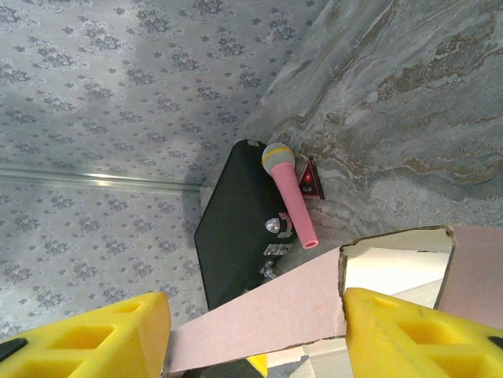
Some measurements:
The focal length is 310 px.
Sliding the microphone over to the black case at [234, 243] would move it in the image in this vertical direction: down.
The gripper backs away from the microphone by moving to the left.
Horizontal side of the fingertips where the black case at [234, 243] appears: left
